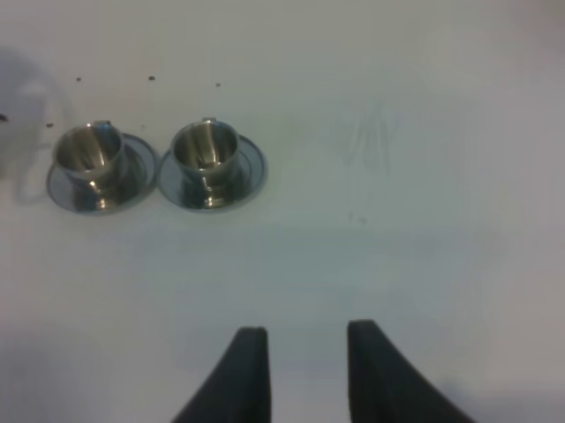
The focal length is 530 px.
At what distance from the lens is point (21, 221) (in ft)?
1.414

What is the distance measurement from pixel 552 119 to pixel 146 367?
1.273 feet

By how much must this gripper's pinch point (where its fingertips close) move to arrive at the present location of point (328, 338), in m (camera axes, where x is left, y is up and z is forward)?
(-0.027, -0.051, 0.230)

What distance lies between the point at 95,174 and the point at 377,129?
0.786 feet

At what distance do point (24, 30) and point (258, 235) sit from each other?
40.8cm

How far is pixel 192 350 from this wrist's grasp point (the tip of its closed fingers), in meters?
0.246

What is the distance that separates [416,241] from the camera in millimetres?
394

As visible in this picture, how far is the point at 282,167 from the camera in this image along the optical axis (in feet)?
1.477

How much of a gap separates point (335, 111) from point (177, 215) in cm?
17.6

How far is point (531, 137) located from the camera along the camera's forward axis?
0.454 metres

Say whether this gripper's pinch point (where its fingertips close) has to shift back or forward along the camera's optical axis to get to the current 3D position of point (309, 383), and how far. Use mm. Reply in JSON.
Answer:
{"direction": "forward", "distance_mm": 212}

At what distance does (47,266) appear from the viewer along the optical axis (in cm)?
40.1

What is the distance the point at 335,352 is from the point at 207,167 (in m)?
0.184

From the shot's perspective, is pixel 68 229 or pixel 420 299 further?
pixel 68 229

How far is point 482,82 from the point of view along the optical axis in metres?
0.502

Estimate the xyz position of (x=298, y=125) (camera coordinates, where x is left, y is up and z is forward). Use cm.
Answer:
(-1.7, 8.1, 48.2)

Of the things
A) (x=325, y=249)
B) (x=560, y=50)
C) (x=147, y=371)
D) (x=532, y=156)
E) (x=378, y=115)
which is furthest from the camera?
(x=560, y=50)

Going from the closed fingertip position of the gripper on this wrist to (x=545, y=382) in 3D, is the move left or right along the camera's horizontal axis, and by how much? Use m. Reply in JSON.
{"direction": "right", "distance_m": 0.044}

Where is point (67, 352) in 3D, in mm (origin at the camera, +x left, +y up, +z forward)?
(140, -91, 353)

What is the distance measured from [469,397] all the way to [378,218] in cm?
14.3

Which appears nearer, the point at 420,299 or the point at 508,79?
the point at 420,299

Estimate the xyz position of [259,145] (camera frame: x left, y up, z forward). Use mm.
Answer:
(19, 61, 468)

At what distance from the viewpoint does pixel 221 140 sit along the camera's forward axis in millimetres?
426

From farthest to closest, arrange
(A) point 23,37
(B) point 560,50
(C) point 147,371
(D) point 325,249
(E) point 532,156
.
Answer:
1. (A) point 23,37
2. (B) point 560,50
3. (E) point 532,156
4. (D) point 325,249
5. (C) point 147,371

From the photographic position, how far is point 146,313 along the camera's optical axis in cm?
37.1

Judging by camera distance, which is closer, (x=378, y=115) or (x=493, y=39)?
(x=378, y=115)

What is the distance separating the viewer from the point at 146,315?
0.370 metres
